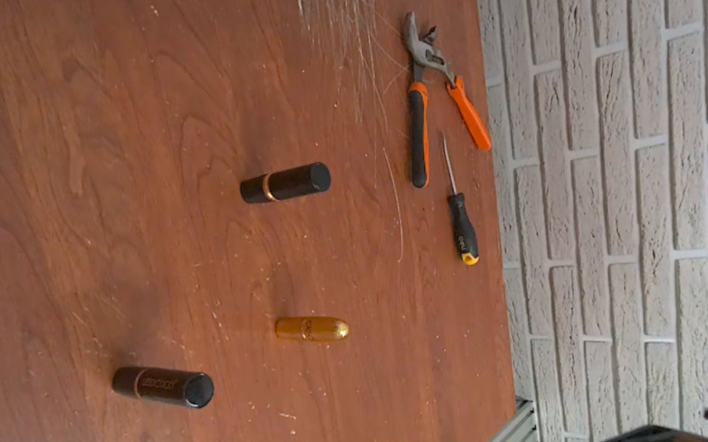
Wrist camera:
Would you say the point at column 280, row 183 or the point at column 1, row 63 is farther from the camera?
the point at column 280, row 183
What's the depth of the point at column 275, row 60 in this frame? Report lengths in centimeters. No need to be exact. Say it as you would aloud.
forty-nine centimetres
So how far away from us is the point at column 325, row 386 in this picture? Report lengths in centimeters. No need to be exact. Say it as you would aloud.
fifty centimetres
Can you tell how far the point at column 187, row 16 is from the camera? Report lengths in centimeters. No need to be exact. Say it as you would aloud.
forty-four centimetres
